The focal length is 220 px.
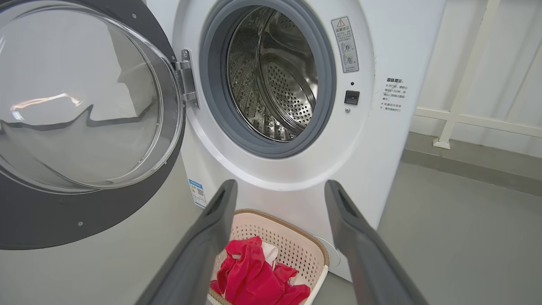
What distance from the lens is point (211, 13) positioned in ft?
1.499

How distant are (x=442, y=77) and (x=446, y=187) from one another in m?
0.531

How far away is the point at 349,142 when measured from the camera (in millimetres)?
404

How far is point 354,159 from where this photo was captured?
0.391 metres

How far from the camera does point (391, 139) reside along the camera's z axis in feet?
1.136

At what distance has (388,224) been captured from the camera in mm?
727

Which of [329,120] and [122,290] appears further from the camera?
[122,290]

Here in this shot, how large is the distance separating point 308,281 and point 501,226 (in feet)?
2.454

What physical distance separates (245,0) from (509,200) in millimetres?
1193

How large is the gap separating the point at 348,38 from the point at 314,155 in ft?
0.700

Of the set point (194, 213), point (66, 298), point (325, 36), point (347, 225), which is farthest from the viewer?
point (194, 213)

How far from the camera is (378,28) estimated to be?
305 mm

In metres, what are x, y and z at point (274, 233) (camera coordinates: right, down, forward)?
(0.009, 0.214, 0.570)

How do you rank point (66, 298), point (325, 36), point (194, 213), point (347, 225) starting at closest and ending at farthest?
point (347, 225) < point (325, 36) < point (66, 298) < point (194, 213)

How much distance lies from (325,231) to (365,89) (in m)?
0.319

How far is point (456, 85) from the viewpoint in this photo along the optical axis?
1.026 meters

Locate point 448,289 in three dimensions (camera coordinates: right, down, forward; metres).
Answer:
(0.459, 0.353, 0.522)

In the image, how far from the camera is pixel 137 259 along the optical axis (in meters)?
0.621

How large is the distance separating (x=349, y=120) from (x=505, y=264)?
690mm

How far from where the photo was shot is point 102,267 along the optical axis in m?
0.595

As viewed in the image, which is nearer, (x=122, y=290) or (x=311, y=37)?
(x=311, y=37)

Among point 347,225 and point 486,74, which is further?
point 486,74

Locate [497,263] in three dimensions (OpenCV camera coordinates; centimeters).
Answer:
(66.0, 32.0, 58.1)
